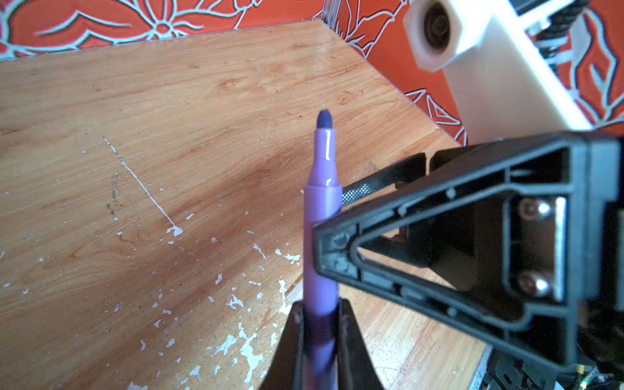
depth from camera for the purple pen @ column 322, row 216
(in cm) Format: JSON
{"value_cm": 8.0}

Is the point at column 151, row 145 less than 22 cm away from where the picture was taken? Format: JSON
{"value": false}

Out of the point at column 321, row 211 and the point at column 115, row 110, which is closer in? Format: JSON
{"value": "point at column 321, row 211"}

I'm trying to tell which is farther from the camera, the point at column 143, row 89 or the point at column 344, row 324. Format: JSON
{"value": "point at column 143, row 89"}

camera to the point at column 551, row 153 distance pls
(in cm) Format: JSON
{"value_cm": 6.5}

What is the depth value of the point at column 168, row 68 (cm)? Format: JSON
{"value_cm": 39.5}

